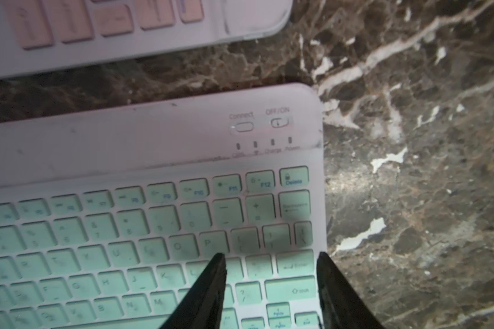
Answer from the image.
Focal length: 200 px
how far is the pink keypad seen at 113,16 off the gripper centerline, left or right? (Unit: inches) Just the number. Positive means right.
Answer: -2.6
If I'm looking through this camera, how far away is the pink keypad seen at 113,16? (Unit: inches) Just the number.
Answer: 3.3
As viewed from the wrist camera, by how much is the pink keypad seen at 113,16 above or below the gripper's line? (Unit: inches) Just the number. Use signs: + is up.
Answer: +3.9
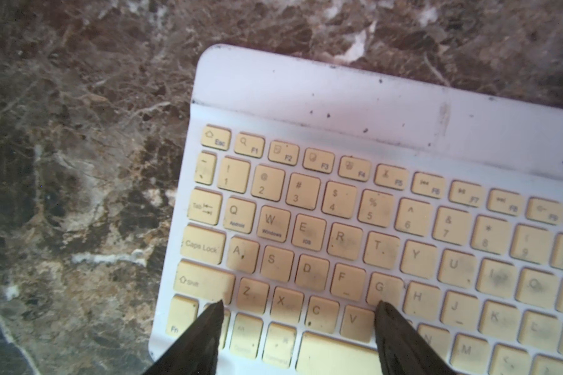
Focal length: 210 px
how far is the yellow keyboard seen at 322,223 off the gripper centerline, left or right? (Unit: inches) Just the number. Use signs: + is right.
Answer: +0.4
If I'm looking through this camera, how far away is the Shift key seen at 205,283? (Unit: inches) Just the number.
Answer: 4.0
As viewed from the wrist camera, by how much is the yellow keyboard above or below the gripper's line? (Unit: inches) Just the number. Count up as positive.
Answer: +1.3
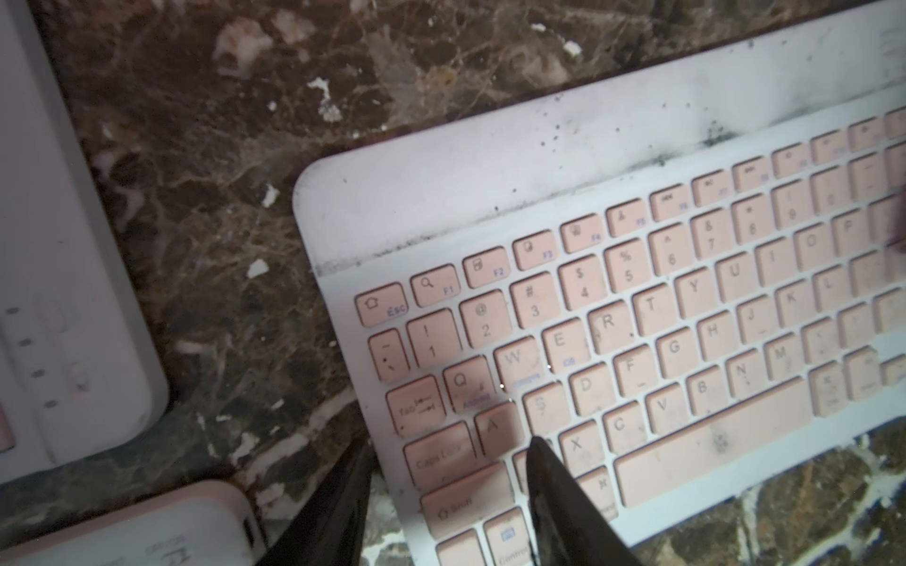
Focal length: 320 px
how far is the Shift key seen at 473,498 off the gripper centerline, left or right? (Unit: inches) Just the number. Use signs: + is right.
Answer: +0.3
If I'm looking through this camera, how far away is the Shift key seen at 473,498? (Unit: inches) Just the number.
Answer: 4.0
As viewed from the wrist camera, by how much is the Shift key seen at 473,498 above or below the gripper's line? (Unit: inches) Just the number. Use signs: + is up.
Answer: -0.7
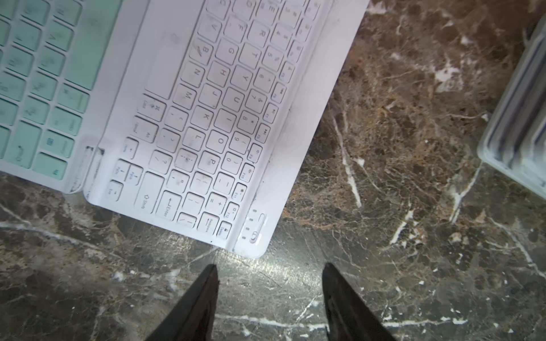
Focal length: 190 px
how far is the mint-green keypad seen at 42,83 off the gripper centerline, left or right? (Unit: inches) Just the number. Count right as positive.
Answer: -6.2
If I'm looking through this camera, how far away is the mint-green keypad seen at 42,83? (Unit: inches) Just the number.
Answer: 5.3
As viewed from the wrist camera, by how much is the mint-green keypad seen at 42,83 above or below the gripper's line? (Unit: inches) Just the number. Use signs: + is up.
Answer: +3.0
